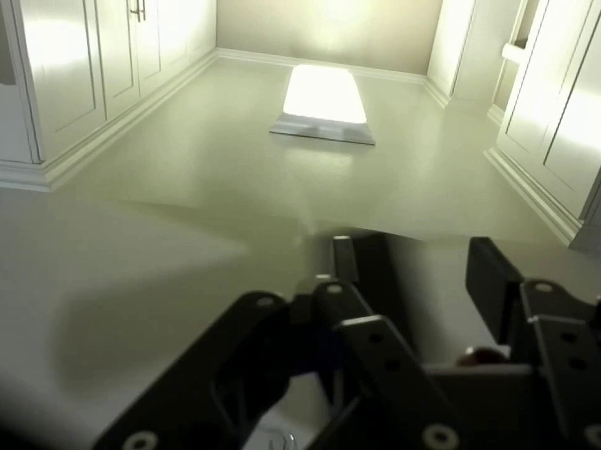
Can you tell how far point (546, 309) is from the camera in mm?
118 mm
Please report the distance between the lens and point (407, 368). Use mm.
88 mm
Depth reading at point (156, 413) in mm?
86 mm
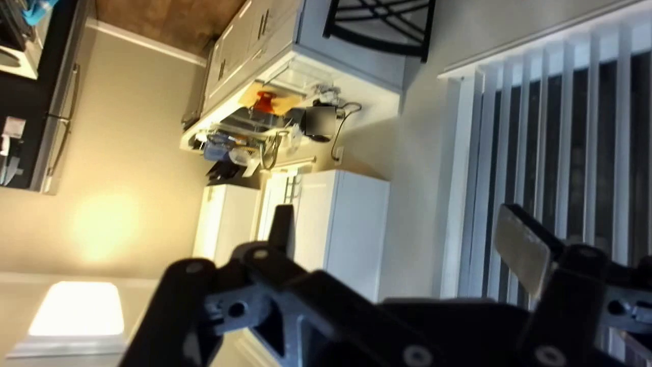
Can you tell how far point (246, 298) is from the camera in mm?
113 mm
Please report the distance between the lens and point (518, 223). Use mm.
145 mm
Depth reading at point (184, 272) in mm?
105 mm
